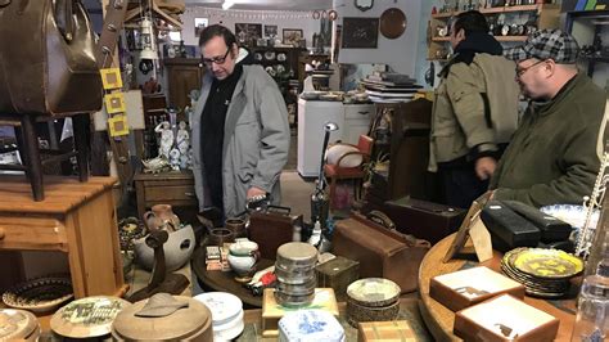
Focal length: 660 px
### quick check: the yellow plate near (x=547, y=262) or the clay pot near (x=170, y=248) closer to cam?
the yellow plate

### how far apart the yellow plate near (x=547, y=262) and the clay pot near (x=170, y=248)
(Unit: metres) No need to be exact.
1.3 m

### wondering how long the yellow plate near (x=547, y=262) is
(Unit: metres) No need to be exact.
0.2 m

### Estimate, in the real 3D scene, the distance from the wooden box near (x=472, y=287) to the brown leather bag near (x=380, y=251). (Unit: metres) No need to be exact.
0.4 m

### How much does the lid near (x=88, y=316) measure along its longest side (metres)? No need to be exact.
0.2 m

